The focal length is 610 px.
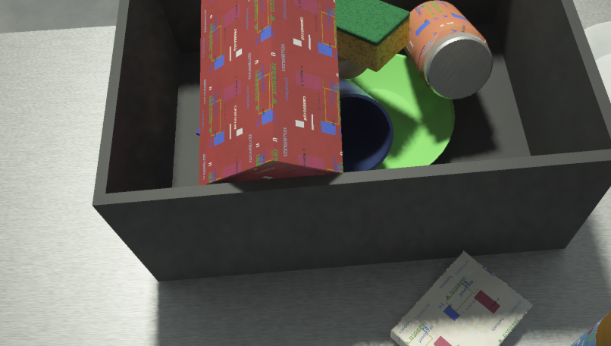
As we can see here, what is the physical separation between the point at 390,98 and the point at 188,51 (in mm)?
254

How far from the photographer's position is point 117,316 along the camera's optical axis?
1.959 feet

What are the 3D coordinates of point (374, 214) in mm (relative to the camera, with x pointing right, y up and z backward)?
(57, -34, -503)

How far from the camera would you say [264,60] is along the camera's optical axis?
442 mm

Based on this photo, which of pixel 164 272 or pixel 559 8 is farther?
pixel 164 272

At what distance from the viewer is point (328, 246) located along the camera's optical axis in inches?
21.95

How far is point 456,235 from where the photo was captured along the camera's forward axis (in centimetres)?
55.0

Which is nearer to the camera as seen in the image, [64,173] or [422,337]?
[422,337]

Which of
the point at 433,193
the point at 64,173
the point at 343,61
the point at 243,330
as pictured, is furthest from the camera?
the point at 64,173

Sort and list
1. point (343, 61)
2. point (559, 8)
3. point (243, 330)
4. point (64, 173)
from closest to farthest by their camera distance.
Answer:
point (559, 8) < point (243, 330) < point (343, 61) < point (64, 173)

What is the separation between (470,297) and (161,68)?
0.39 m

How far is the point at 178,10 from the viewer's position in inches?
27.14

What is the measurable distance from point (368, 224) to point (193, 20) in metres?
0.34

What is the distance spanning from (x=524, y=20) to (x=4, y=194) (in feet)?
1.92

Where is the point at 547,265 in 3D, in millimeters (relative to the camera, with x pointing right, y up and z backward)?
(232, -88, -585)

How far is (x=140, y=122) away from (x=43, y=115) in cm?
22.3

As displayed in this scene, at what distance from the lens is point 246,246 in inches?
21.56

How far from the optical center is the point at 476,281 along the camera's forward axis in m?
0.56

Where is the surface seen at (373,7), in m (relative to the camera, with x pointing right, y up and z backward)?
(0.066, 0.160, -0.593)

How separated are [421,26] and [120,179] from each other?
0.33 m

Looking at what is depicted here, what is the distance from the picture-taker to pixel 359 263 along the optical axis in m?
0.60

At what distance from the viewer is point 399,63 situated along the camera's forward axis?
2.265 feet
